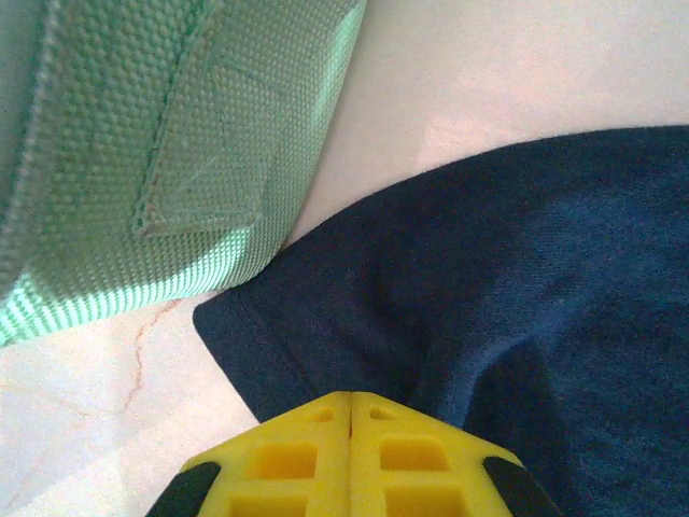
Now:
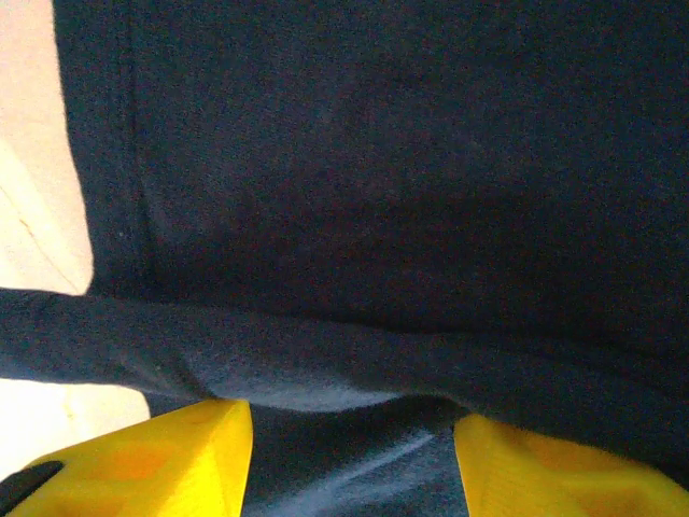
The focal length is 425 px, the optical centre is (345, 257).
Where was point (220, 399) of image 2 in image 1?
on the gripper
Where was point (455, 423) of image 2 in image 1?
on the gripper
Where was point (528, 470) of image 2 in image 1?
on the gripper
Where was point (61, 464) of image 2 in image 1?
on the gripper
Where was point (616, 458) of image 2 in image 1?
on the gripper
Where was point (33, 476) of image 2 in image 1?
on the gripper
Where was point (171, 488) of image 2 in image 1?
on the gripper
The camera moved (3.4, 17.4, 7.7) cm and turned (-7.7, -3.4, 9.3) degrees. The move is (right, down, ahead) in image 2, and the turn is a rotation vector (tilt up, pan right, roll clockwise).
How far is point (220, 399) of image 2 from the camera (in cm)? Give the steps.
Same point in image 1: it moves with the camera, so can't triangulate
Depth by eye ~ 8.7 cm
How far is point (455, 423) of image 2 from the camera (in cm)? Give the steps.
Same point in image 1: it moves with the camera, so can't triangulate
Depth by eye ~ 9.2 cm
